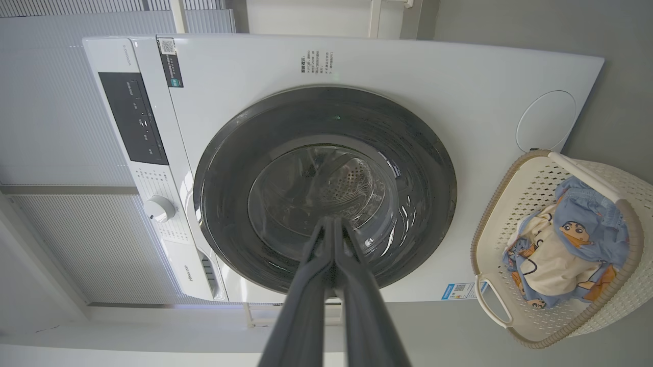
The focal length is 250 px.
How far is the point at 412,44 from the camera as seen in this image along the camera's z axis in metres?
0.337

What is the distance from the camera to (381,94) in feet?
1.245

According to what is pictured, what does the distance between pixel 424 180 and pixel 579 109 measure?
290 mm

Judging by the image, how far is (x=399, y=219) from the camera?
1.638 ft

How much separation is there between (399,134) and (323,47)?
0.548 feet

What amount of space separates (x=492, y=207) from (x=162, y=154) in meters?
0.622

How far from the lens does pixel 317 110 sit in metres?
0.355

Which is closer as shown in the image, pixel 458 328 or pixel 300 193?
pixel 300 193

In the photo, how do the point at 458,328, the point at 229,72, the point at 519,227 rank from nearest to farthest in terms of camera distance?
1. the point at 229,72
2. the point at 519,227
3. the point at 458,328

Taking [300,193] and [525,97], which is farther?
[300,193]

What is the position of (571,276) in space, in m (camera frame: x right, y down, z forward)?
(0.394, 0.148, 0.373)

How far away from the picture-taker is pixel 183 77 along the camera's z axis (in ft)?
1.145

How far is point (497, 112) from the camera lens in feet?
1.301

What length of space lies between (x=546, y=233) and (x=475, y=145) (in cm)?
18.8

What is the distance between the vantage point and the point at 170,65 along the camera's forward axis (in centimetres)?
34.0

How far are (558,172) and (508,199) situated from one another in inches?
3.61

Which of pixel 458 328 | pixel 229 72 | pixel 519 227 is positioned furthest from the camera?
pixel 458 328

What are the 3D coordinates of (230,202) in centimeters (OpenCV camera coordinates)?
(-16.9, 3.4, 44.9)

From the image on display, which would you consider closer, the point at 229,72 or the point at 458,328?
the point at 229,72

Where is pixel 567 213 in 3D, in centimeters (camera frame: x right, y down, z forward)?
(39.2, 4.9, 38.0)

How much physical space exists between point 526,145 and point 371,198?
29.6 cm

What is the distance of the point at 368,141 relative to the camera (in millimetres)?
400

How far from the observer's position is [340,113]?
0.358 metres
